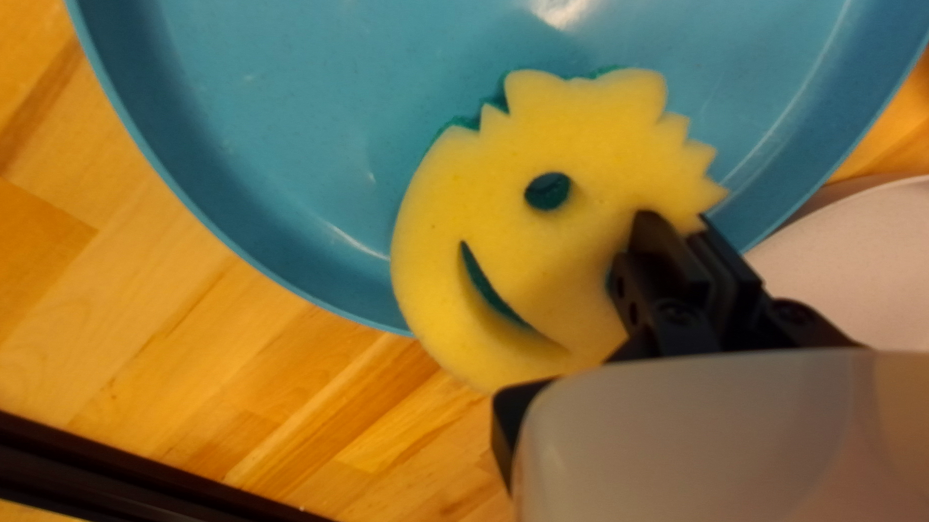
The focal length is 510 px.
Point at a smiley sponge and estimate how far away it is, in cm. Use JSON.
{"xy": [511, 166], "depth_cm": 14.0}
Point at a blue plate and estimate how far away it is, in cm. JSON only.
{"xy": [285, 98], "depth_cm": 15.5}
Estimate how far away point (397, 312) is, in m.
0.188
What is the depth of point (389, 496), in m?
0.284
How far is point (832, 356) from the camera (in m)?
0.079
